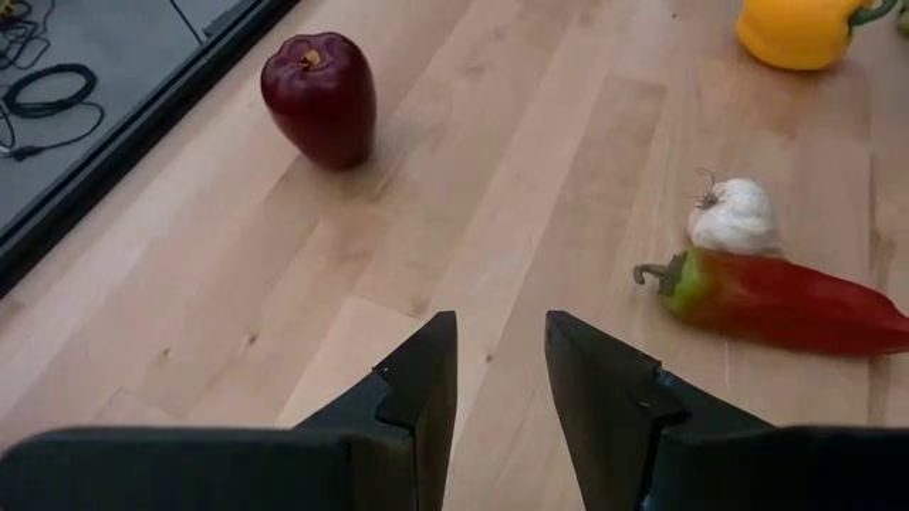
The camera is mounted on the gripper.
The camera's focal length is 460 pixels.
Does the garlic lie closer than 500 mm to the tips of the claw? Reply YES or NO. -> YES
Relative to the gripper, is the red apple on the left? Reply YES or NO. -> YES
camera to the red chili distance pls
Reply in plain English. -> The distance between the lens and the red chili is 233 mm.
From the fingertips, how far forward (along the gripper axis) is the red apple? Reply in plain English. -> In the gripper's forward direction, the gap from the tips to the red apple measures 191 mm.
Relative to the hand, does the red chili fall on the left or right? Reply in plain English. -> In the photo, the red chili is found to the right of the gripper.
Find the gripper-frame vertical offset from the pointing axis to the red apple. Reply in plain English. -> In the gripper's frame, the red apple sits relative to its pointing line, up or down, at 65 mm up.
